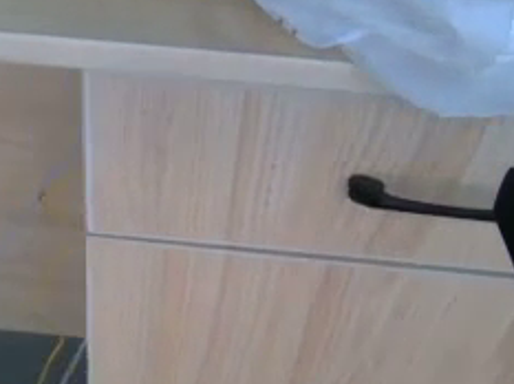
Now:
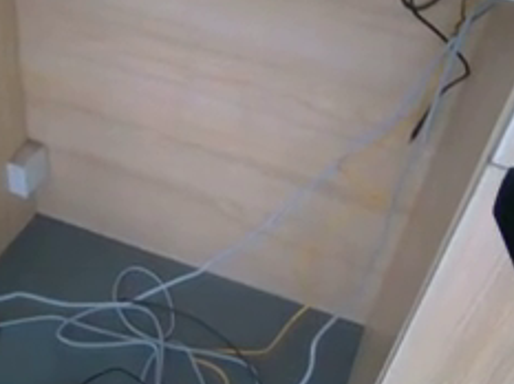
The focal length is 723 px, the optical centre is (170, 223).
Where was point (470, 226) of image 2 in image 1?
[97, 295]
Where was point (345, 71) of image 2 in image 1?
[22, 102]
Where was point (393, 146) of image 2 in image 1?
hidden
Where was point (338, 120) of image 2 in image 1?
[33, 152]
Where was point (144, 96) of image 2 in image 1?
out of view
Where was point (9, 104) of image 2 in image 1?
out of view
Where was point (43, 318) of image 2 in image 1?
out of view
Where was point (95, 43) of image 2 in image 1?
out of view
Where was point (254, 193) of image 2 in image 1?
out of view
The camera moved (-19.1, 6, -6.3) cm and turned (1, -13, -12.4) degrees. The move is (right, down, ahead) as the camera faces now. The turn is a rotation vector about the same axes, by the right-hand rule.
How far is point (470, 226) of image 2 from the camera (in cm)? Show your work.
In image 1: (97, 295)
Lens distortion: small
Corrected for the turn = (97, 295) rotated by (-1, 13, 12.4) degrees = (245, 308)
Disparity in x = 245 - 470 = -225 px
Pixels from centre = 245 - 170 = 75 px
Depth = (focal length * move right - pixels from centre * move ahead) / disparity = (723 * (-19.1) - 75 * (-6.3)) / (-225) = (-13809.3 - (-472.5)) / (-225) = -13336.8 / (-225) = 59.3 cm
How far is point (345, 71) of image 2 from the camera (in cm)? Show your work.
In image 1: (22, 102)
Lens distortion: small
Corrected for the turn = (22, 102) rotated by (-1, 13, 12.4) degrees = (214, 106)
Disparity in x = 214 - 345 = -131 px
Pixels from centre = 214 - 170 = 44 px
Depth = (focal length * move right - pixels from centre * move ahead) / disparity = (723 * (-19.1) - 44 * (-6.3)) / (-131) = (-13809.3 - (-277.2)) / (-131) = -13532.1 / (-131) = 103.3 cm
